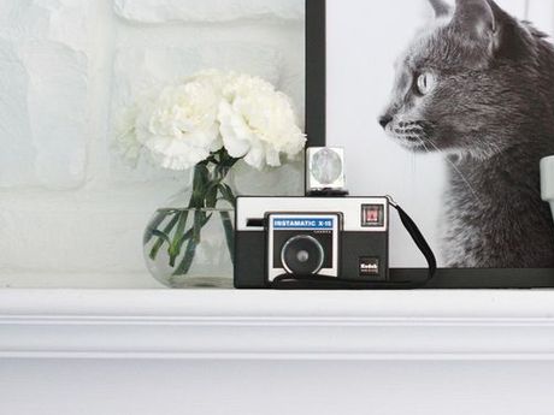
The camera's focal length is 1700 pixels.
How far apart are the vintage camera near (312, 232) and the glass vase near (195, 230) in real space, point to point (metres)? 0.1 m.
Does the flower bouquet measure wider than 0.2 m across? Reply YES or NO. NO.
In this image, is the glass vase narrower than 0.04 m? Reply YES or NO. NO.
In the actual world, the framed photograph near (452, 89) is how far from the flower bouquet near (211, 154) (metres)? 0.2 m.
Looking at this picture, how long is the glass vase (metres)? 0.1 m.
